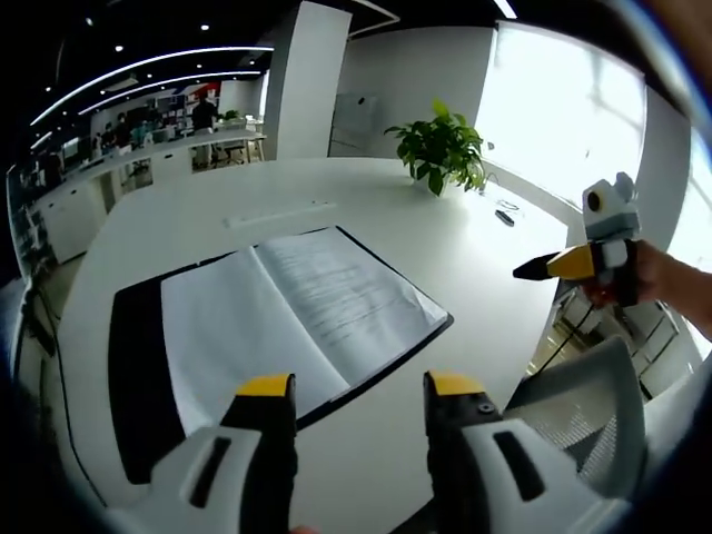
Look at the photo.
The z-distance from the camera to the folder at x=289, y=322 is 0.278 m.
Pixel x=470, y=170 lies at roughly 0.785 m from the camera.
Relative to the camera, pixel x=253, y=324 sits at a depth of 0.267 m.
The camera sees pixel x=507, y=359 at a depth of 0.278 m.
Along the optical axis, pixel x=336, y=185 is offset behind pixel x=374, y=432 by 0.577 m.
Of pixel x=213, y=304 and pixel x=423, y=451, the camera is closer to pixel x=423, y=451.
